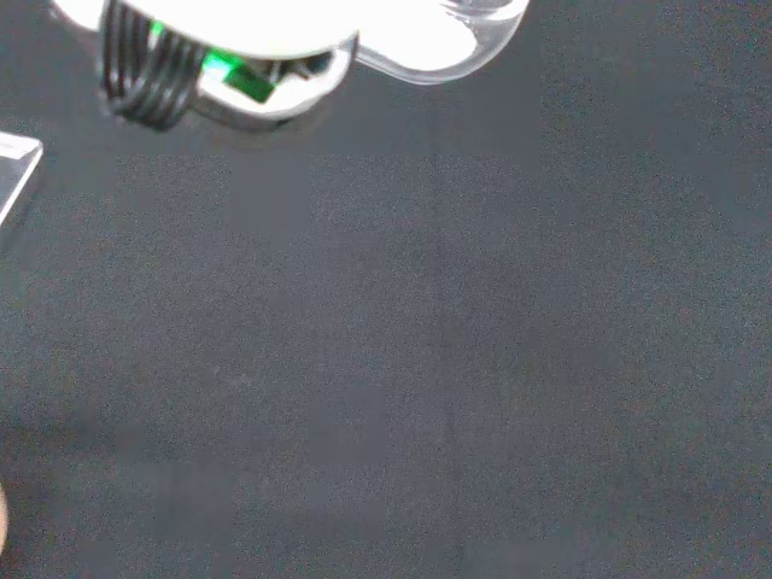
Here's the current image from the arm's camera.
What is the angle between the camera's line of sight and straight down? about 43 degrees
